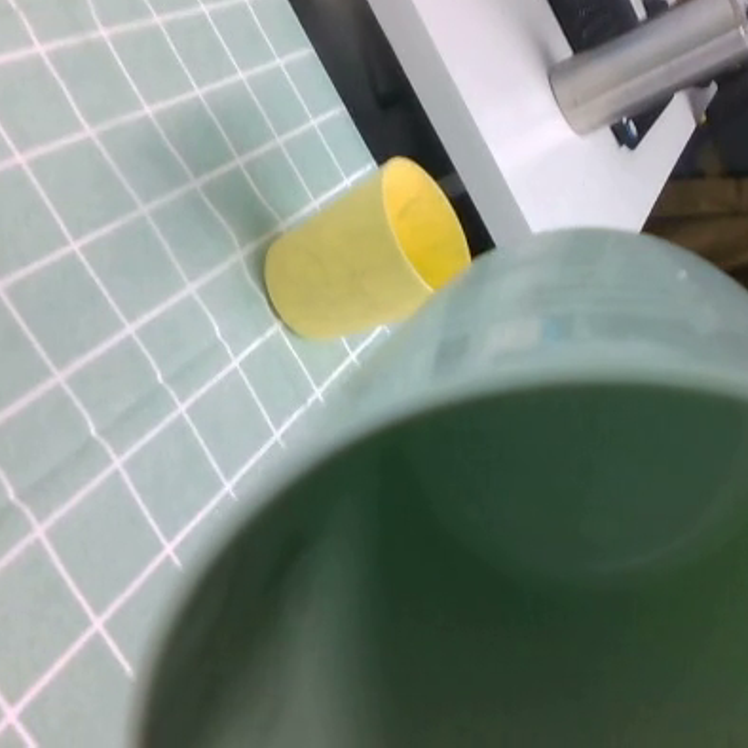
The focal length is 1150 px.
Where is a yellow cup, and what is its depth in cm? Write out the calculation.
Location: (365, 249)
Opposite edges: (281, 318), (451, 203)
Size in the image = √((451 − 281)² + (318 − 203)²) = 205 px
Actual size ≈ 10.3 cm
Depth = focal length × actual size ÷ size in the image = 1150 × 10.3 ÷ 205 = 57.8 cm
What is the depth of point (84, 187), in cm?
48.0
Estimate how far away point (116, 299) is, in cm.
47.0
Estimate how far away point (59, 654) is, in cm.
38.2
